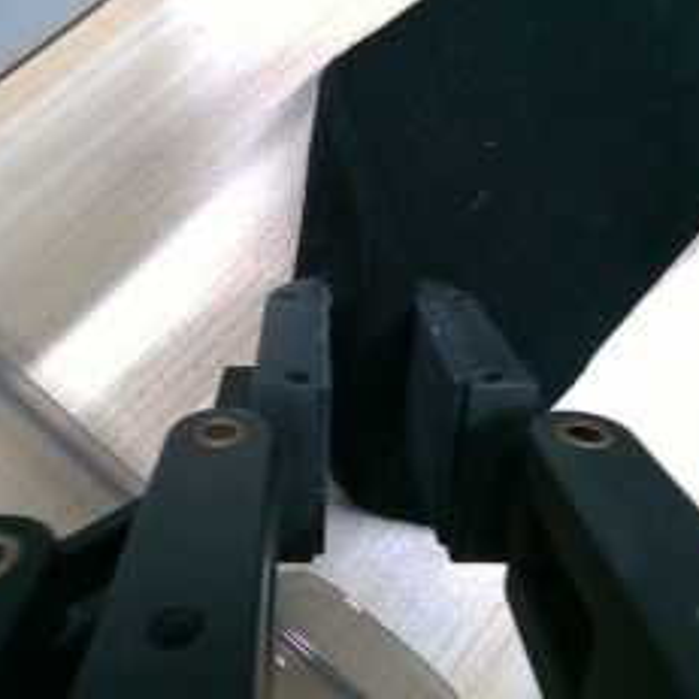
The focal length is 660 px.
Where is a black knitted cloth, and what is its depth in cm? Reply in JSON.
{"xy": [546, 116], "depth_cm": 13.2}
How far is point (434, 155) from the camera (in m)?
0.122
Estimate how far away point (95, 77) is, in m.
0.128
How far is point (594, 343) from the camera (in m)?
0.134
